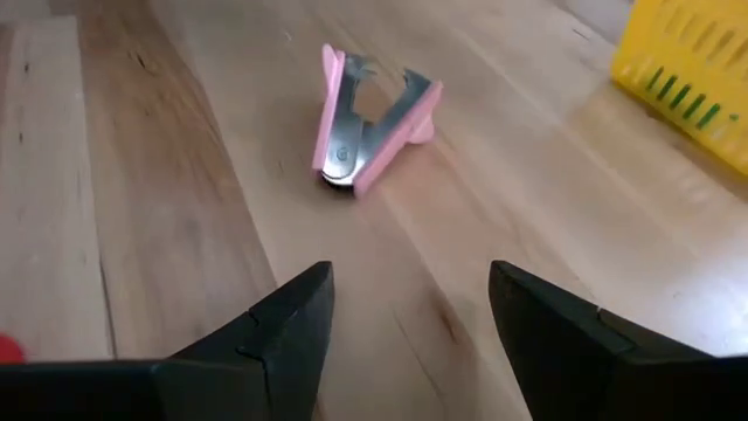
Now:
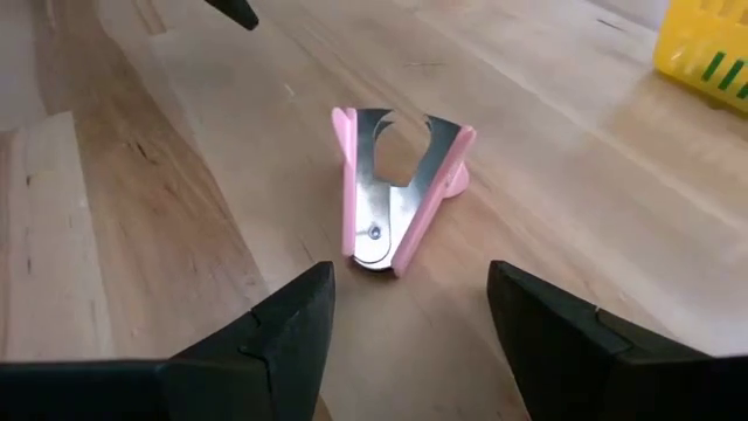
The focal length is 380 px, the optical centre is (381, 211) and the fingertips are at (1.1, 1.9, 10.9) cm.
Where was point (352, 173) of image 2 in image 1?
[332, 101]
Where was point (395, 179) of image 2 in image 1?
[368, 117]
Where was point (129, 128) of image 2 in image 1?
[131, 40]
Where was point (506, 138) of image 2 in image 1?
[473, 108]
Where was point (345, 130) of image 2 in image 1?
[332, 66]
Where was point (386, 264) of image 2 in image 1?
[348, 182]
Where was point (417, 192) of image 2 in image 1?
[385, 129]
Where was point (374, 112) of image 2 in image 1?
[360, 59]
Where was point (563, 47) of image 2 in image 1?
[537, 45]
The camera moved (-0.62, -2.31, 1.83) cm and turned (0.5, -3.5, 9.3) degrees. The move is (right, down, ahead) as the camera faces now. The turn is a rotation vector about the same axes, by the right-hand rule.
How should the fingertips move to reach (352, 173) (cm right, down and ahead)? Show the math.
Same point in image 1: (332, 101)
Lens distortion: small
With the camera's turn undone = (332, 101) rotated by (-0.5, 3.5, -9.3) degrees = (339, 113)
Shift in y = 113 - 173 = -60 px
Pixels from centre = 113 - 211 = -98 px
Depth = (focal length * move down - pixels from centre * move ahead) / shift = (380 * (-2.31) - (-98) * 1.83) / (-60) = (-877.8 - (-179.34)) / (-60) = -698.46 / (-60) = 11.6 cm
Right of the camera = (x - centre x) * depth / focal length = (352 - 381) * 11.6 / 380 = -0.9 cm
Down from the camera = (y - centre y) * depth / focal length = (173 - 211) * 11.6 / 380 = -1.2 cm
Offset = (right, down, depth) - fingertips = (-0.9, -1.2, 11.6) - (1.1, 1.9, 10.9) = (-2.0, -3.1, 0.7) cm
Between the fingers? no
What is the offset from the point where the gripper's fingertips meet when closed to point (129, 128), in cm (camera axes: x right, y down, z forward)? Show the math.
Same point in image 1: (131, 40)
Lens distortion: small
With the camera's turn undone = (131, 40) rotated by (-0.5, 3.5, -9.3) degrees = (141, 89)
Shift in y = 89 - 128 = -39 px
Pixels from centre = 89 - 211 = -122 px
Depth = (focal length * move down - pixels from centre * move ahead) / shift = (380 * (-2.31) - (-122) * 1.83) / (-39) = (-877.8 - (-223.26)) / (-39) = -654.54 / (-39) = 16.8 cm
Right of the camera: about -11.3 cm
Down from the camera: about -3.7 cm
Offset = (right, down, depth) - fingertips = (-11.3, -3.7, 16.8) - (1.1, 1.9, 10.9) = (-12.4, -5.6, 5.9) cm
Between the fingers? no
